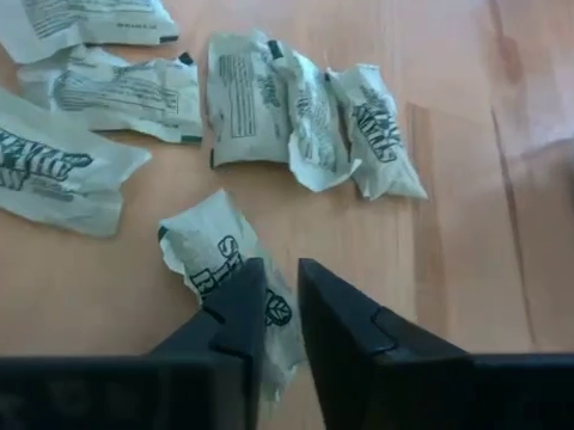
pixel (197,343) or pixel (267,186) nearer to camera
Pixel (197,343)
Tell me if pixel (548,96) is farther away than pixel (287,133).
Yes
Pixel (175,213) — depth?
4.3 in
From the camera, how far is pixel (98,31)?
4.7 in
